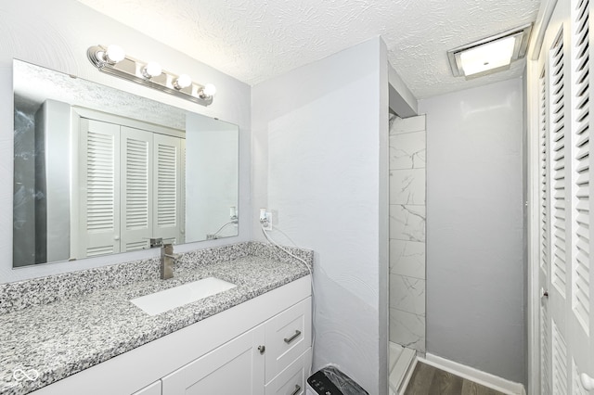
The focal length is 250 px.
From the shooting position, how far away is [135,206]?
1.38 metres

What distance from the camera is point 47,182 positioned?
1086 mm

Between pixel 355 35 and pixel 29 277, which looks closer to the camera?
pixel 29 277

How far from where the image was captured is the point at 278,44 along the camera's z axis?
57.1 inches

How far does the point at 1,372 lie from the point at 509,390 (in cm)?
272

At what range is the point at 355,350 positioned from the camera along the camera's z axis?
1.47m

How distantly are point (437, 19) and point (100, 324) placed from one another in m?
1.94

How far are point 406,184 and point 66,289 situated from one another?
2.38 metres

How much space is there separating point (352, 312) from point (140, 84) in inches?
68.5

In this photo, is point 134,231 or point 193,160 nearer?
point 134,231

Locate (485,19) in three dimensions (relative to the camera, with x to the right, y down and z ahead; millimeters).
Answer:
(920, -871, 1241)

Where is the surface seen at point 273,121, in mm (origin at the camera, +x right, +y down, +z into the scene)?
(-171, -553, 1841)

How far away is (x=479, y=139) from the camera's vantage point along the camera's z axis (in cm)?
197

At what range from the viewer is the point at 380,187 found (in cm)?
140

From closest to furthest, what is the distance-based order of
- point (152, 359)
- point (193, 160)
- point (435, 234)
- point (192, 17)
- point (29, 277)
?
point (152, 359) → point (29, 277) → point (192, 17) → point (193, 160) → point (435, 234)

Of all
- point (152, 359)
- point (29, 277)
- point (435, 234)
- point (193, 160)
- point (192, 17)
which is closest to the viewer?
point (152, 359)

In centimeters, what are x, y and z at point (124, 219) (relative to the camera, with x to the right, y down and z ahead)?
(-90, 11, 133)

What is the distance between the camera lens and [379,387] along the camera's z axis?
4.56 feet

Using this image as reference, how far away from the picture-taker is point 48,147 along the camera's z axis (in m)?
1.08

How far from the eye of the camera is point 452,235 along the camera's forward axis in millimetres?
2064

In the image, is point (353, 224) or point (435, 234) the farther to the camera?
point (435, 234)

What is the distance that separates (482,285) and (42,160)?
2756mm

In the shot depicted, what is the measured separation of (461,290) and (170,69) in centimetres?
260
